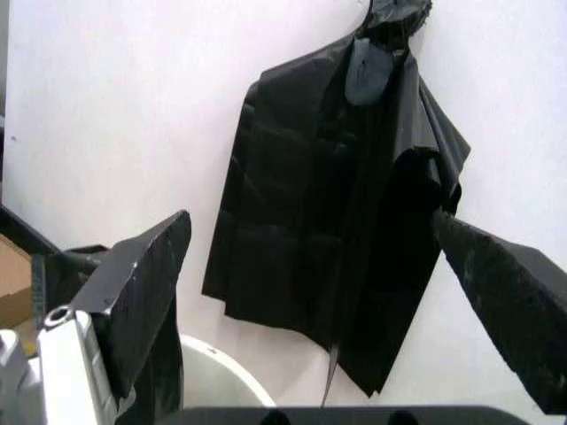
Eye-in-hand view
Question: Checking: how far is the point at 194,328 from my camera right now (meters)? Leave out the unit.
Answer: 0.560

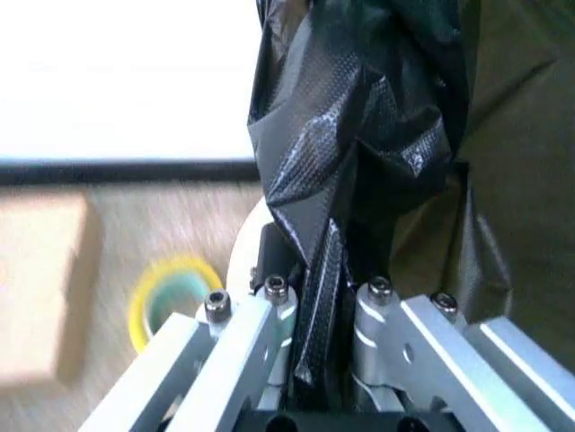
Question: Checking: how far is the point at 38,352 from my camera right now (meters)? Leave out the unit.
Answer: 0.318

